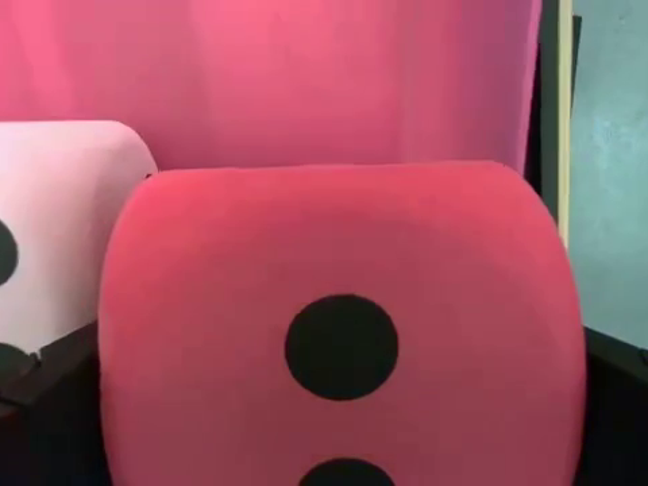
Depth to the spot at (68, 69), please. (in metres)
0.146 metres
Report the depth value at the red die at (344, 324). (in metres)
0.067 metres
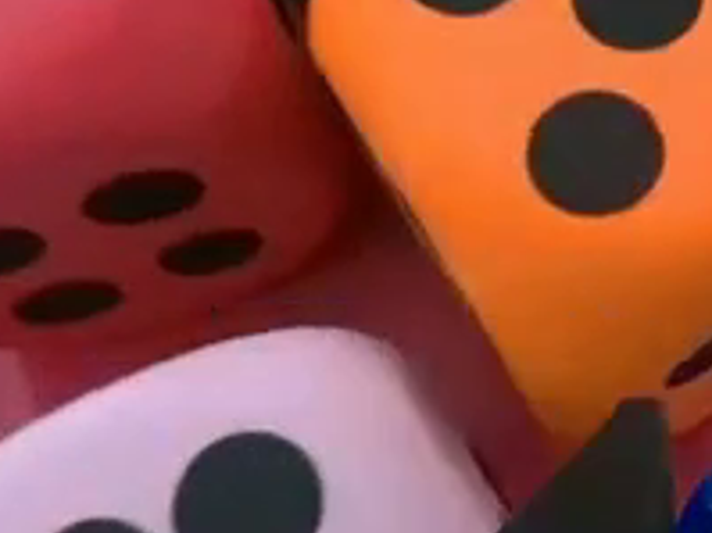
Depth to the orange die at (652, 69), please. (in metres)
0.146 metres
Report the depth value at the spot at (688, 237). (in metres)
0.141 metres
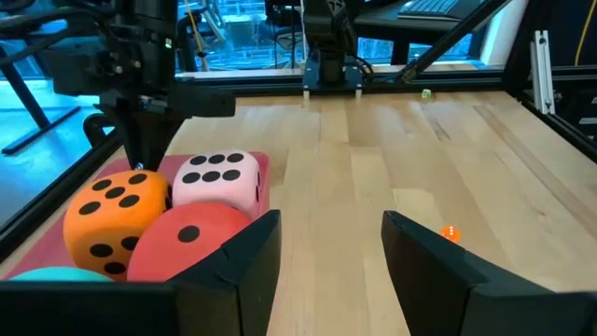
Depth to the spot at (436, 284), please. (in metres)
0.070 metres
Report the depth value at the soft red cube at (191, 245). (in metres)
0.209 metres
